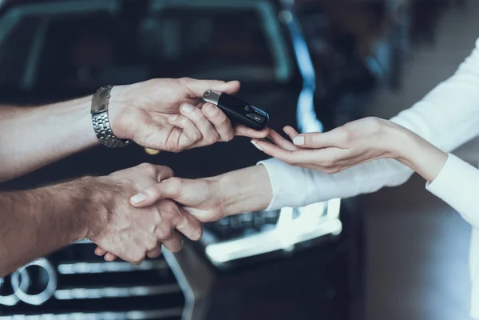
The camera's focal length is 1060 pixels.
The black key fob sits 99.3 centimetres from the camera.
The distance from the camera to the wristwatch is 107.3 centimetres.
